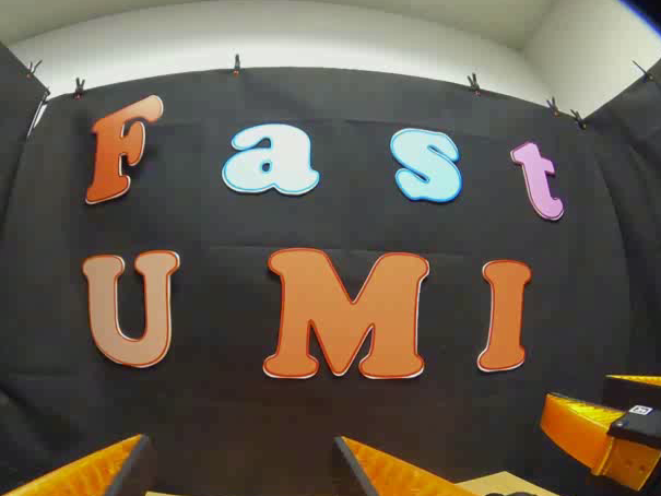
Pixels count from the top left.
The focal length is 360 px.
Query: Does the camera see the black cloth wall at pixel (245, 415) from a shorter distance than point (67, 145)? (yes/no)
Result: yes
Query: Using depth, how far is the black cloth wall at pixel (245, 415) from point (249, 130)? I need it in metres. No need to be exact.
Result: 0.82m
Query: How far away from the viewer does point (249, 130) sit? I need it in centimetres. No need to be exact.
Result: 88cm
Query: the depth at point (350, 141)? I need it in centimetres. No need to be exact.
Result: 92cm
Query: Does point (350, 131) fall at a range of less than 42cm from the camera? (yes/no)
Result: no
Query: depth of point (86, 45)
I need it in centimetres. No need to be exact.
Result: 105cm
